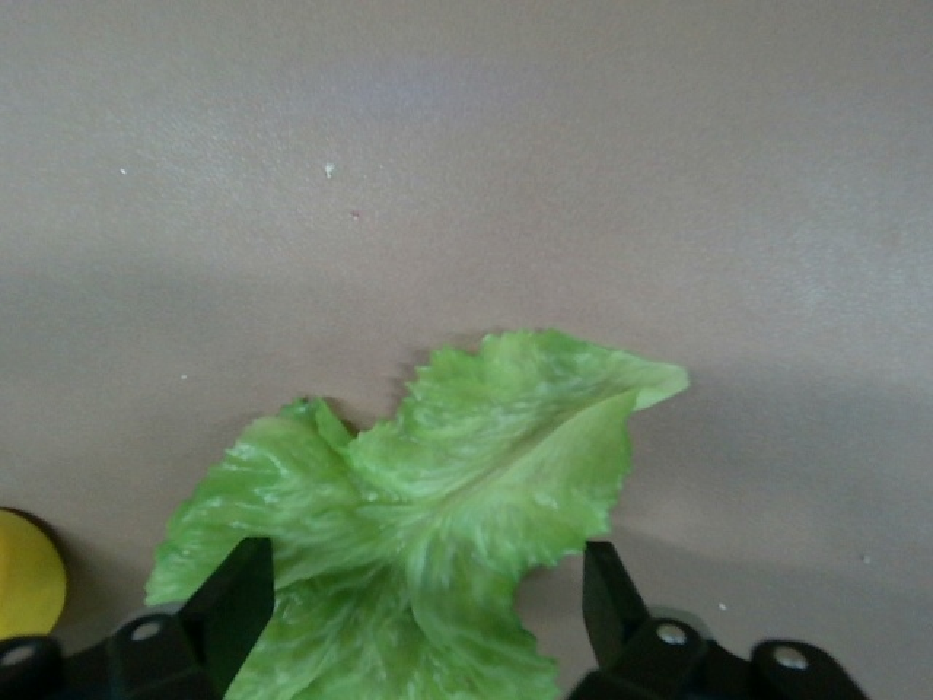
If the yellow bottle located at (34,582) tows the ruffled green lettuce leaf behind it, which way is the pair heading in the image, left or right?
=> left
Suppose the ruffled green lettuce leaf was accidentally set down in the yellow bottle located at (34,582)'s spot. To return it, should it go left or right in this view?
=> right
